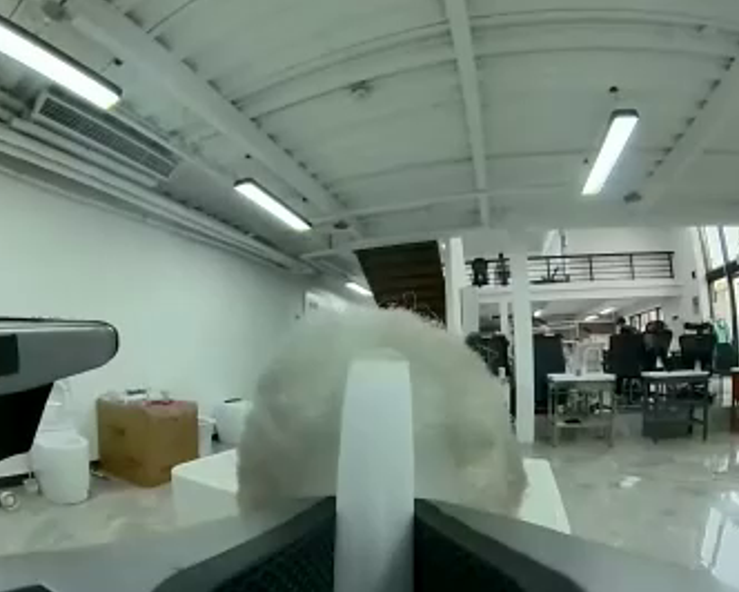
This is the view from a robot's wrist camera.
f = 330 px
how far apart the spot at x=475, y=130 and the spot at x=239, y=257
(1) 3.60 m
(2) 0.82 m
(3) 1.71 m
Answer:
1
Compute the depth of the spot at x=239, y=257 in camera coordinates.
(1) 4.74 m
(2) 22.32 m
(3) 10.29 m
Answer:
1
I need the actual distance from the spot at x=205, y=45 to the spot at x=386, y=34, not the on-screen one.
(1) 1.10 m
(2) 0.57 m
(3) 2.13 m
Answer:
1
